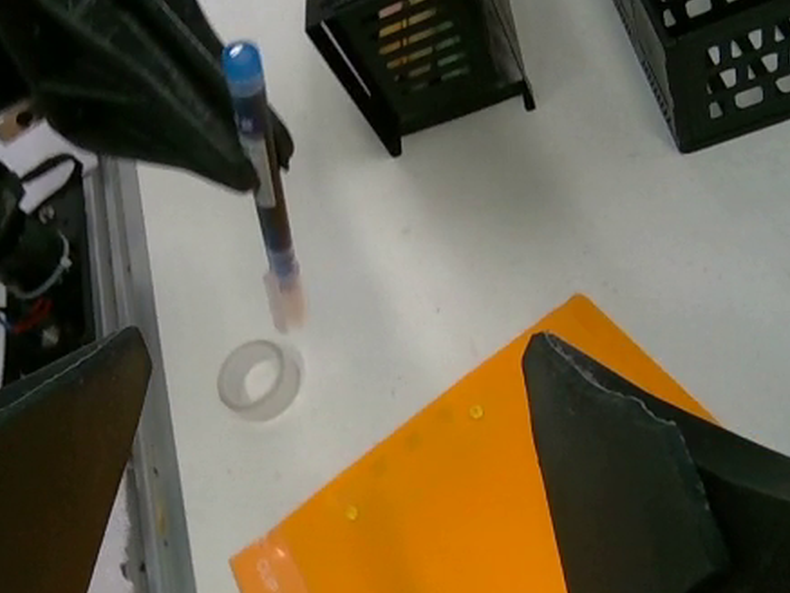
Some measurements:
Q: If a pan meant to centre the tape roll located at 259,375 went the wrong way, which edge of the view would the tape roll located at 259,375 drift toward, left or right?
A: left
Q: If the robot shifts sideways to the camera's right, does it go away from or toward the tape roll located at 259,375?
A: away from
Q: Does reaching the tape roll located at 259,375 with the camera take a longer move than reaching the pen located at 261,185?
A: yes
